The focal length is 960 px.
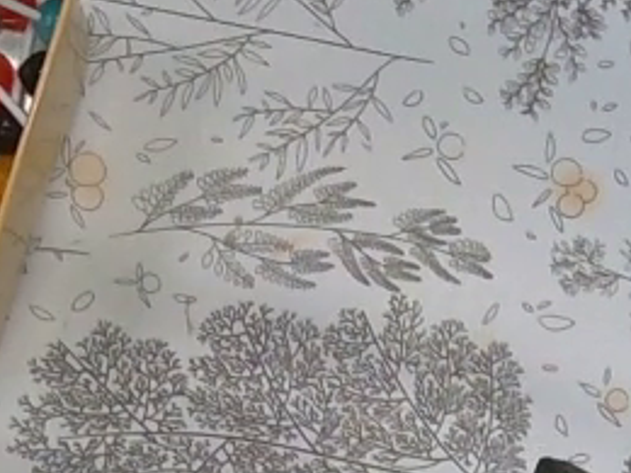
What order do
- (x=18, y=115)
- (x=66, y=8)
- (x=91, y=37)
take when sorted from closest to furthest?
1. (x=66, y=8)
2. (x=18, y=115)
3. (x=91, y=37)

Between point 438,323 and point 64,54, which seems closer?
point 64,54

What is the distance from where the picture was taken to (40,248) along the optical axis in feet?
0.89

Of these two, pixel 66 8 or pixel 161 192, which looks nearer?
pixel 66 8

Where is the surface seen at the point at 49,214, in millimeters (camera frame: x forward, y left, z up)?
(271, 76, 6)

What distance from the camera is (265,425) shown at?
0.28 m

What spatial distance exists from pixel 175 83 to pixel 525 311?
124mm

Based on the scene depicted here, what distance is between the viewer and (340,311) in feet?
0.93

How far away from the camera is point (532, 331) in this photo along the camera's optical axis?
0.29 m

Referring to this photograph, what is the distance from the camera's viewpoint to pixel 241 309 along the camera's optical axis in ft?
0.91

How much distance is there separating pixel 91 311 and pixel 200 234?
39 millimetres

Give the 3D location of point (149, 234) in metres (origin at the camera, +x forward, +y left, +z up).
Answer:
(0.275, 0.048, 0.000)

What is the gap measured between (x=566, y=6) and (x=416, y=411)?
5.05 inches

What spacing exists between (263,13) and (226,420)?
118 mm

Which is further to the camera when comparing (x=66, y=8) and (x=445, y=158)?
(x=445, y=158)

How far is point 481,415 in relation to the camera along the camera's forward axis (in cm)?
29.0

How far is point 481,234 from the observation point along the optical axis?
29.1 cm

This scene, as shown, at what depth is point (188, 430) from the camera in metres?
0.28

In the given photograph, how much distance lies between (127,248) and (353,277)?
0.07 meters

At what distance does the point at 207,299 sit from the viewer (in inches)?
10.91

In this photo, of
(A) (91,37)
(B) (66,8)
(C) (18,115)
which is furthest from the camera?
(A) (91,37)

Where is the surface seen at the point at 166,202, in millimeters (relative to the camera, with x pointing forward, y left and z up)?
(276, 43, 9)

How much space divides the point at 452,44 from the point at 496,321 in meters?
0.08
